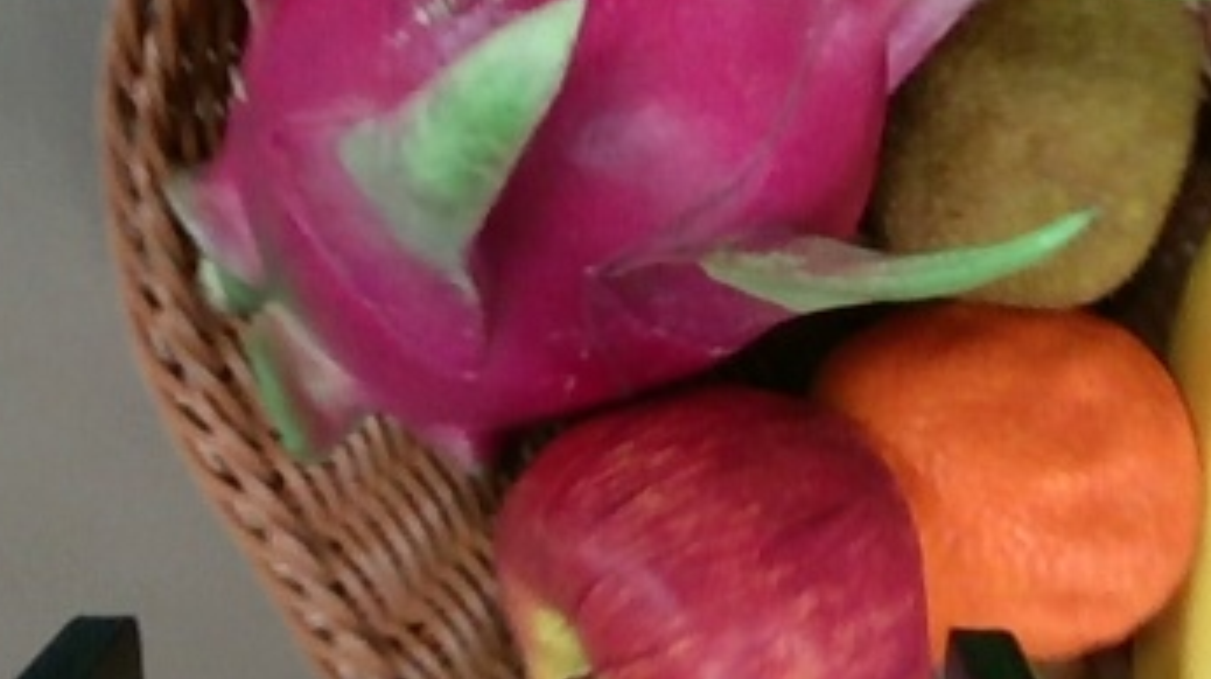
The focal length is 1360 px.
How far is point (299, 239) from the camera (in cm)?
20.0
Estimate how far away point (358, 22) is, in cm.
18.9
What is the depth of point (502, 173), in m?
0.167
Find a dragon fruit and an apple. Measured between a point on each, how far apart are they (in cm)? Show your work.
Dragon fruit: pixel (544, 159), depth ≈ 17.7 cm
Apple: pixel (708, 561), depth ≈ 19.5 cm
Difference in the image plane ≈ 6.2 cm
Depth difference = 19.5 - 17.7 = 1.8 cm
Straight-line distance = √(difference in the image plane² + depth difference²) = √(6.2² + 1.8²) = 6.5 cm
